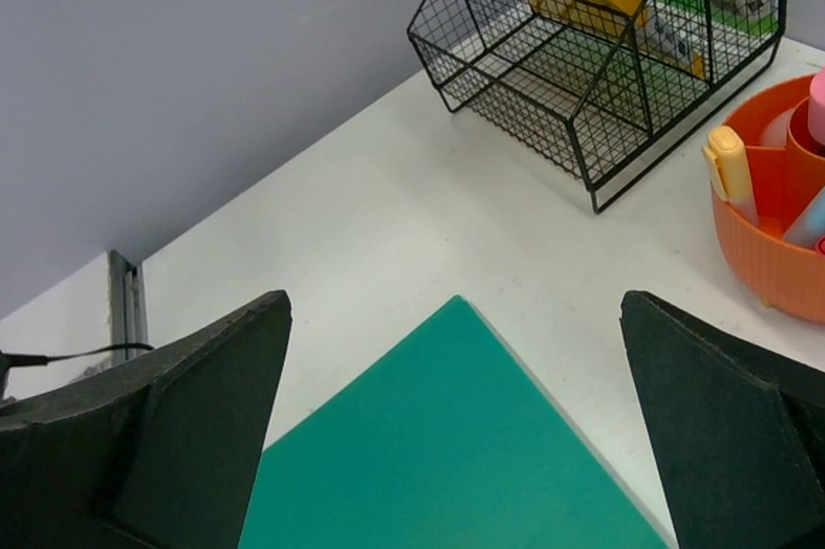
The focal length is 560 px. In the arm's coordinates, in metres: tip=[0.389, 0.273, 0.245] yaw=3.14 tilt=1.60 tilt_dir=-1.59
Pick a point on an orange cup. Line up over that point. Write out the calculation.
Orange cup: at (795, 277)
Where the gripper would land: (612, 536)
Gap right in the image ≈ 0.136 m
Gap up in the image ≈ 0.105 m
Image right, in the arm's axes = (cos(yaw), sin(yaw)) = (cos(3.14), sin(3.14)) = (-1.000, 0.002)
Image up, in the arm's axes = (-sin(yaw), cos(yaw)) = (-0.002, -1.000)
Move = gap right · image right + gap up · image up = 0.136 · (-1.000, 0.002) + 0.105 · (-0.002, -1.000) = (-0.136, -0.105) m
Target = tip + move = (0.389, 0.273) + (-0.136, -0.105) = (0.253, 0.168) m
Length of the move = √((-0.136)² + (-0.105)²) = 0.172 m
Lined up before the move (within 0.02 m)? 0.172 ≥ 0.02, so no
